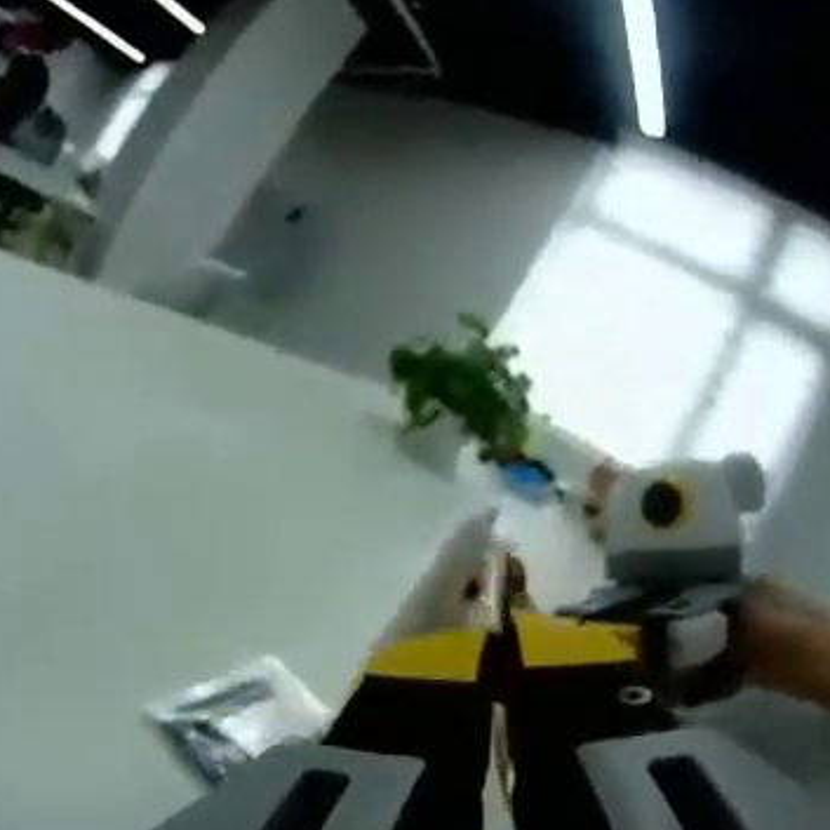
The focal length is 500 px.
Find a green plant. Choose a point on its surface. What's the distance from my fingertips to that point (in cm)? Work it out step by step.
Where the fingertips would meet: pixel (473, 579), depth ≈ 12.4 cm
Green plant: pixel (469, 382), depth ≈ 111.0 cm
Ahead = object depth - fingertip depth = 111.0 - 12.4 = 98.6 cm
Right of the fingertips ≈ -3.0 cm
Down from the fingertips ≈ -6.0 cm
Total distance = sqrt(ahead^2 + right^2 + down^2) = sqrt(98.6^2 + (-3.0)^2 + (-6.0)^2) = 98.8 cm
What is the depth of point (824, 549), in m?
2.06
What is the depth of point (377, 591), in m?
0.48
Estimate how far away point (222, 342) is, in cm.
106.8
